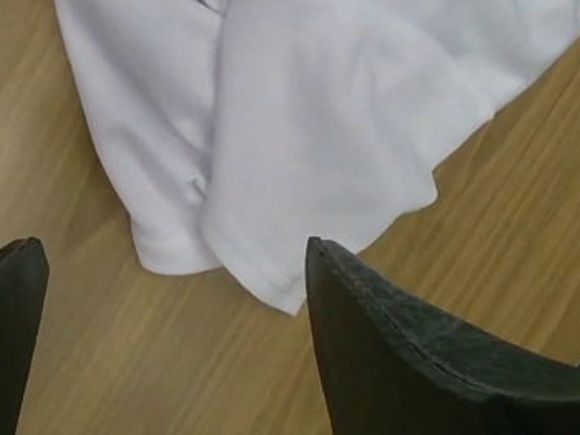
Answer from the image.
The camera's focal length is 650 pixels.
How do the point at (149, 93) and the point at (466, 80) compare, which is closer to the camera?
Of the point at (149, 93) and the point at (466, 80), the shallower in depth is the point at (149, 93).

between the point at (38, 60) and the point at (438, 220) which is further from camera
Of the point at (38, 60) and the point at (438, 220), the more distant from the viewpoint is the point at (438, 220).

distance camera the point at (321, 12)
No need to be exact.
The distance between the lens and the point at (321, 12) is 0.23 meters.

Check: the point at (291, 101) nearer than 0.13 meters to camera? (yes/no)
no

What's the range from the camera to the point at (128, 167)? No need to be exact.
From the lens, the point at (128, 167) is about 0.24 meters away.

